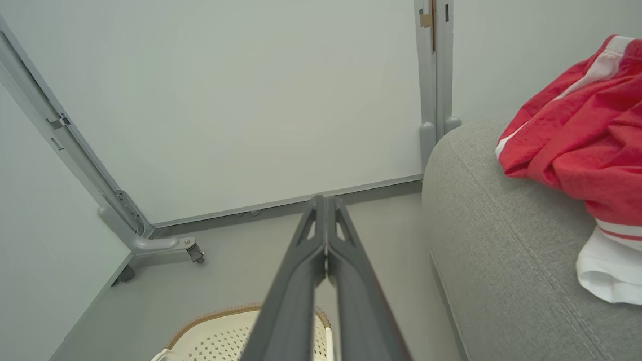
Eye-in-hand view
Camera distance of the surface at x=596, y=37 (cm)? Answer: 61.6 centimeters.
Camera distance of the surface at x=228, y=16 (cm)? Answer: 61.9 centimeters.
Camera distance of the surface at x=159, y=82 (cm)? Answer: 70.0 centimeters.
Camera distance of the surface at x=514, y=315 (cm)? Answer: 25.1 centimeters.
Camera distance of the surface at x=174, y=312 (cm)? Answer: 72.0 centimeters.
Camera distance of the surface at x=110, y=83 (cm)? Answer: 69.9 centimeters.
